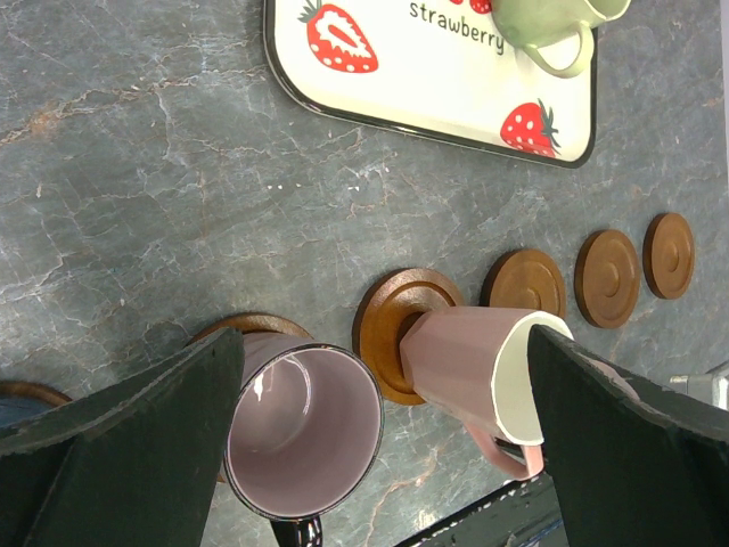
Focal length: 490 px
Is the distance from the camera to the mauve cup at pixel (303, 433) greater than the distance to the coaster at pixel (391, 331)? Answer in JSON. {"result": false}
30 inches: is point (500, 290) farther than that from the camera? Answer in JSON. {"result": false}
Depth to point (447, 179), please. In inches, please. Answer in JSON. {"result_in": 16.4}
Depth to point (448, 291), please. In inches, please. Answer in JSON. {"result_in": 15.9}
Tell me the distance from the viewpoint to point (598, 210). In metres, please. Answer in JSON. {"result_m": 0.530}
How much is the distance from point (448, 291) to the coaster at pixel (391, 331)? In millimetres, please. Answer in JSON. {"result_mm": 63}
